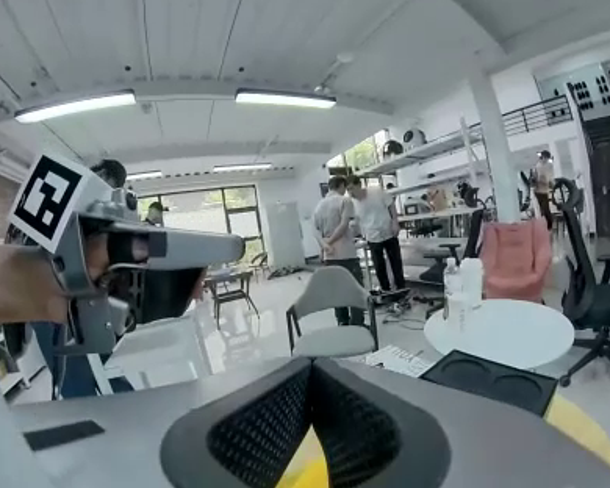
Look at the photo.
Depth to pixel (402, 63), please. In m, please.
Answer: Depth: 2.376 metres.
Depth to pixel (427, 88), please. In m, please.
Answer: Depth: 2.853 metres.
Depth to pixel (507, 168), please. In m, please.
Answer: Depth: 2.111 metres.
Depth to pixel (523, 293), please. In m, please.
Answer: Depth: 1.478 metres.
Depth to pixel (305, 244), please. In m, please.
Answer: Depth: 6.158 metres.
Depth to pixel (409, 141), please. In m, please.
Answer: Depth: 3.032 metres.
